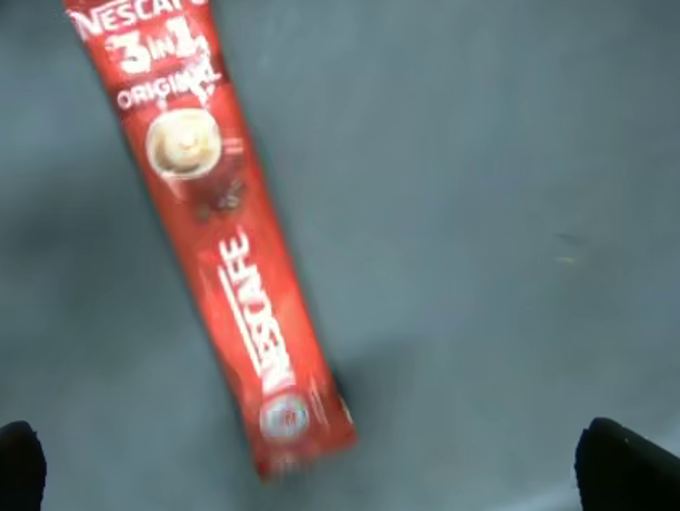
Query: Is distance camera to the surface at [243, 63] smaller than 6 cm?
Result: No
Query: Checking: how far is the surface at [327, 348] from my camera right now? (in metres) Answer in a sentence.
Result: The distance between the lens and the surface at [327, 348] is 0.165 m.
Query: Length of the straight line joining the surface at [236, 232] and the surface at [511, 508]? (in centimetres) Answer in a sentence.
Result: From the surface at [236, 232] to the surface at [511, 508] it is 14.6 cm.
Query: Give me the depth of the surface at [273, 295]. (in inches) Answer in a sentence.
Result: From the lens, the surface at [273, 295] is about 5.9 in away.
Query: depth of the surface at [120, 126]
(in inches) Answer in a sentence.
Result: Along the camera's viewing axis, the surface at [120, 126] is 5.3 in out.
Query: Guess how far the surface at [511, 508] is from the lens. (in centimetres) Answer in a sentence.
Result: The camera sees the surface at [511, 508] at a depth of 19.6 cm.
